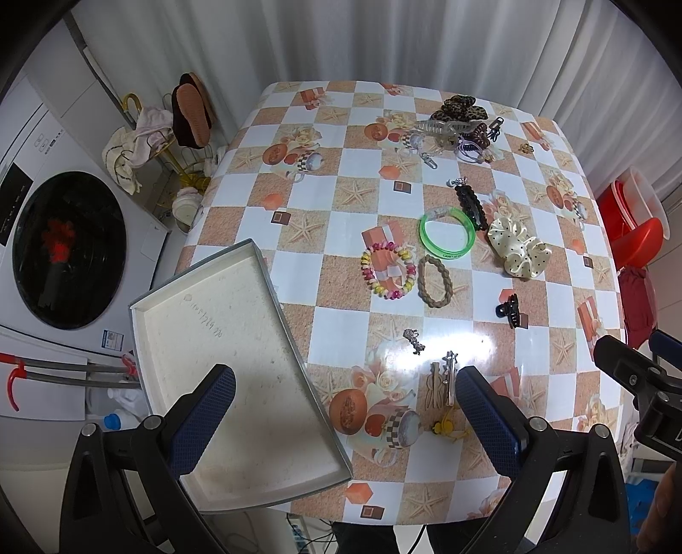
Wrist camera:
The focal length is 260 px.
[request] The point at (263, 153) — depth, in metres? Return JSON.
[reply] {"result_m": 0.385}
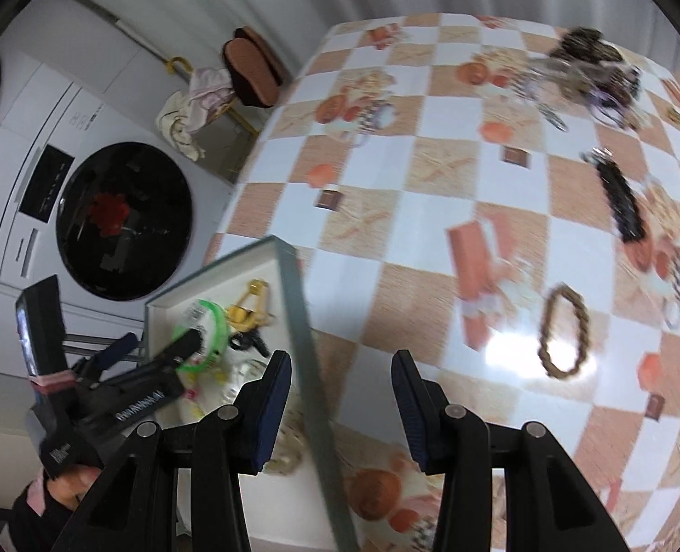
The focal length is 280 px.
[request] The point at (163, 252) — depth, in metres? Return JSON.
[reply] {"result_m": 0.805}
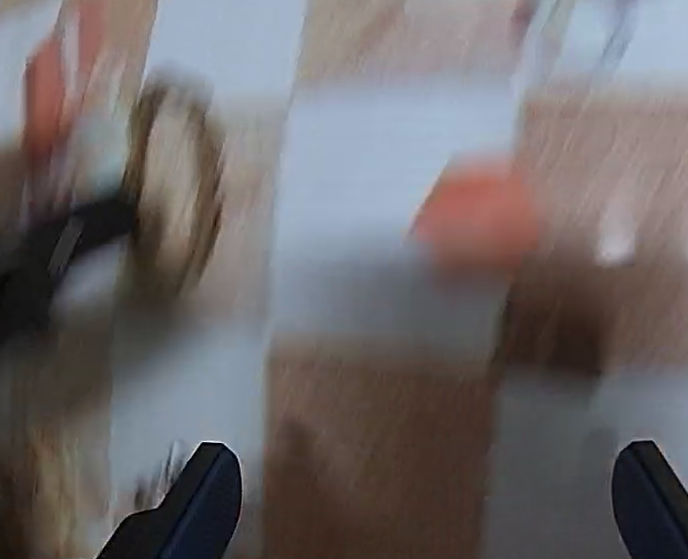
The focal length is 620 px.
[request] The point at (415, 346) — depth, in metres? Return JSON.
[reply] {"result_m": 0.150}
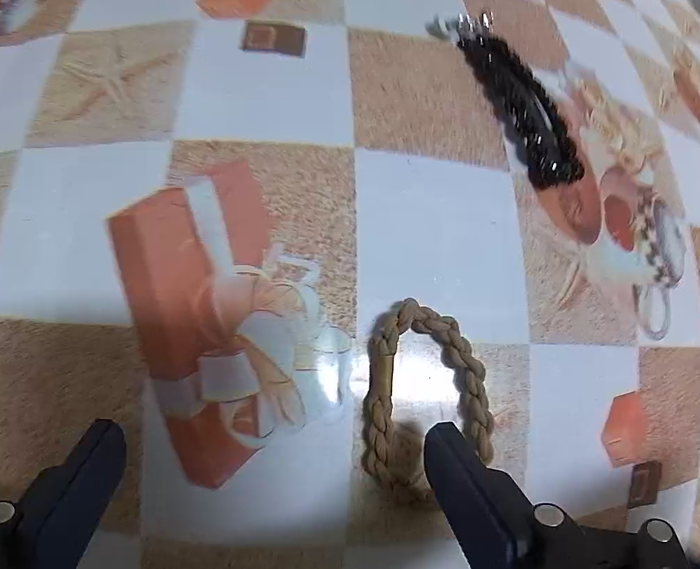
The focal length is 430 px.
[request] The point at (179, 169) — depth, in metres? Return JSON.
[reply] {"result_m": 0.133}
